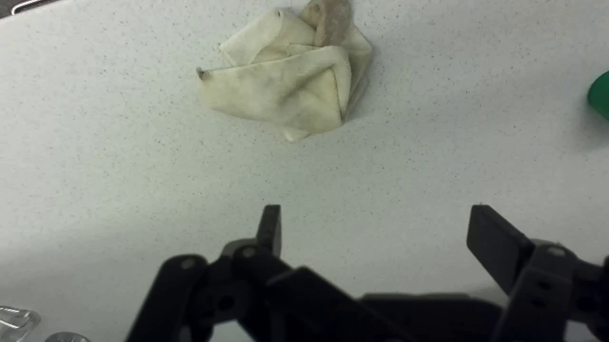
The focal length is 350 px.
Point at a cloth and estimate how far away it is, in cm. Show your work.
Location: (292, 83)
Edge pixels: (203, 99), (371, 49)
Size in pixels = sqrt((371 - 203)**2 + (99 - 49)**2) = 175 px
Physical size ~ 19.5 cm
Depth = focal length * physical size / size in pixels = 350 * 19.5 / 175 = 39.0 cm
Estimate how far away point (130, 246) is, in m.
0.505
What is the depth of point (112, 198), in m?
0.458
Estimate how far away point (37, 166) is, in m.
0.425
